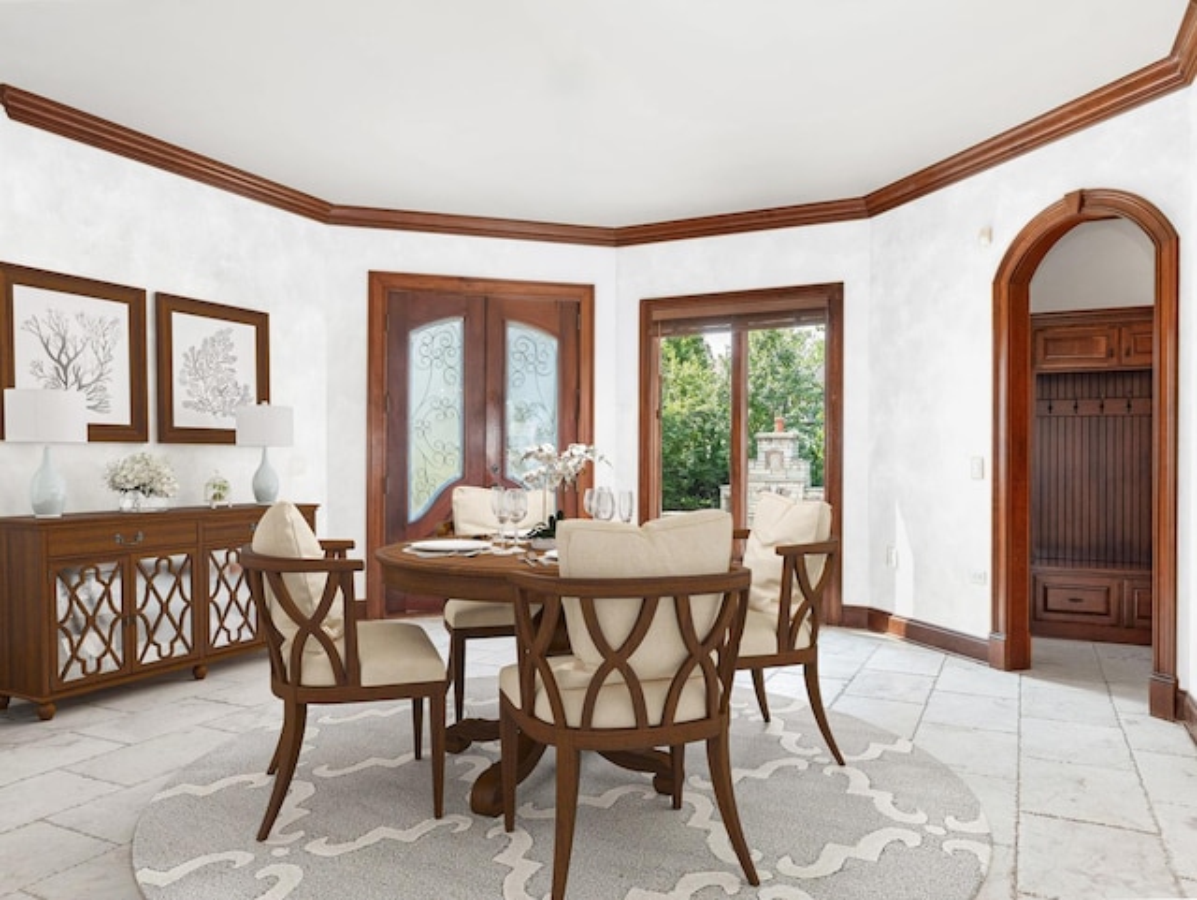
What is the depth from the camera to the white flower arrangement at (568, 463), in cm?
335.0
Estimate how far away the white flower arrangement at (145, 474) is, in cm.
416.8
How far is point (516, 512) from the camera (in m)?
3.125
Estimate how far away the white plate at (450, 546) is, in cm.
315.9
